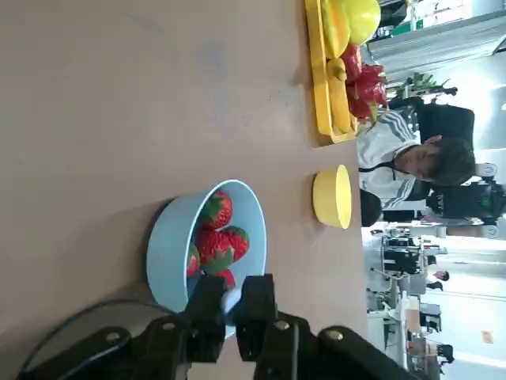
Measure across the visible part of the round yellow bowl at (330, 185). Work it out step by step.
Physical size ≈ 10.0 cm
Edge pixels: (332, 169), (332, 226)
Size in the image = 226 - 169 = 57 px
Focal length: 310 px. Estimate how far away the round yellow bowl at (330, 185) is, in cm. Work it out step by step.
Depth = focal length · physical size / size in the image = 310 · 10.0 / 57 = 54.4 cm
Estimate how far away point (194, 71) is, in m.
0.280
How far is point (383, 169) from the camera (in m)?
1.331
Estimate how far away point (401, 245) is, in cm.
559.4
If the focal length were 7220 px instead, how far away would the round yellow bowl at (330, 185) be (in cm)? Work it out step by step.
Depth = focal length · physical size / size in the image = 7220 · 10.0 / 57 = 1266.7 cm
